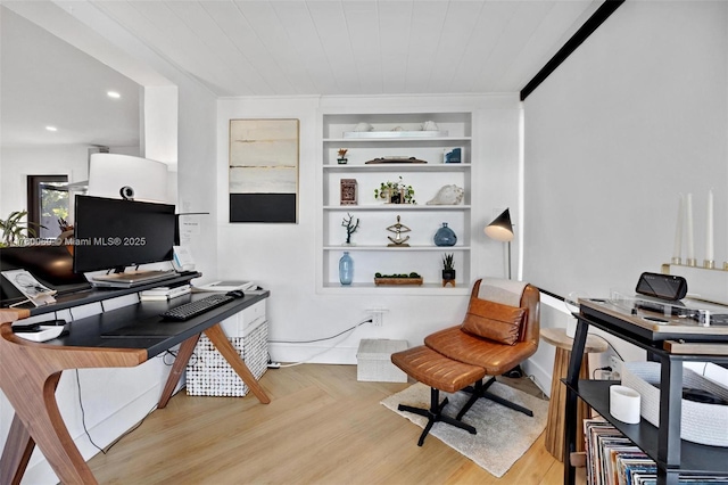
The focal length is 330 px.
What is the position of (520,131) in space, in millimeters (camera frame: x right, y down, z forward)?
(1390, -985, 2914)

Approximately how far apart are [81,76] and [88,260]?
1.34 m

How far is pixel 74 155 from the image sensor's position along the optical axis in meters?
1.87

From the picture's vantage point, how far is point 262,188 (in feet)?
9.95

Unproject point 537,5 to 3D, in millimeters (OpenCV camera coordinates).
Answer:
(926, -1266, 1750)

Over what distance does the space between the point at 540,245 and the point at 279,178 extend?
2.31 metres

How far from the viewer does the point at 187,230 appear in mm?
2602

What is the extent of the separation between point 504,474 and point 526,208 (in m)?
2.03

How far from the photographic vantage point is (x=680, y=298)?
1001 mm

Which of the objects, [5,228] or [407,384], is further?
[407,384]

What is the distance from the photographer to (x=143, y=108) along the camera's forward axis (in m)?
2.39

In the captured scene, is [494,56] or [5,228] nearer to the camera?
[5,228]

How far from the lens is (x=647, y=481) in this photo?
89 centimetres

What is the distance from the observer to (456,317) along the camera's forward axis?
2957 millimetres

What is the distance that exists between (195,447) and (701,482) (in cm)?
217

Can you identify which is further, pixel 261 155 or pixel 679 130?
pixel 261 155

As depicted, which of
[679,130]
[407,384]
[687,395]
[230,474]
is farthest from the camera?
[407,384]

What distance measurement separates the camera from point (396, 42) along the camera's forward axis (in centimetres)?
209

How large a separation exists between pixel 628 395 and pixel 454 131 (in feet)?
8.80

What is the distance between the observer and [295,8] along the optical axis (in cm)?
178

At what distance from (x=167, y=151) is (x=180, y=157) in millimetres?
96

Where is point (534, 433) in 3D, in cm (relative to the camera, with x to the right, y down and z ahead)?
(103, 115, 199)

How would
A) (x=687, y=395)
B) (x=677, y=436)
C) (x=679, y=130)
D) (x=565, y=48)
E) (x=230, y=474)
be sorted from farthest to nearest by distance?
(x=565, y=48) > (x=230, y=474) > (x=679, y=130) > (x=687, y=395) > (x=677, y=436)
